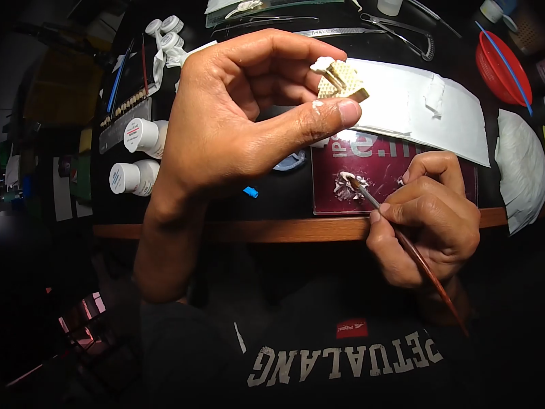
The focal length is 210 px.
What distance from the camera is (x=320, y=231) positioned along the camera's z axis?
0.669 ft

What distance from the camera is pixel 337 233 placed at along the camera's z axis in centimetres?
20.0

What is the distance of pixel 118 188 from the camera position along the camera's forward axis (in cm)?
19.3

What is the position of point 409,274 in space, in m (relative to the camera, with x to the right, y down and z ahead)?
(0.103, 0.051, 0.126)

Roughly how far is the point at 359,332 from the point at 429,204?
0.769 feet

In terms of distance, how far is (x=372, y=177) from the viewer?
7.10 inches

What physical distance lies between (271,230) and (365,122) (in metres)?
0.143

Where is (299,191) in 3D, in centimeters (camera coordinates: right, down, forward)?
(2.7, -1.3, 20.7)

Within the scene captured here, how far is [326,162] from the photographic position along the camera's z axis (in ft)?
0.642

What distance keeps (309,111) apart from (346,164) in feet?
0.359

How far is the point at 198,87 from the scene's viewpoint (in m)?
0.091

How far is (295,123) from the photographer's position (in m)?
0.091

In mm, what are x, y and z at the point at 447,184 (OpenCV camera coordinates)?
(136, -17, 119)

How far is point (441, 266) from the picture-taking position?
0.108m

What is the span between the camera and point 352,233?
0.197 m
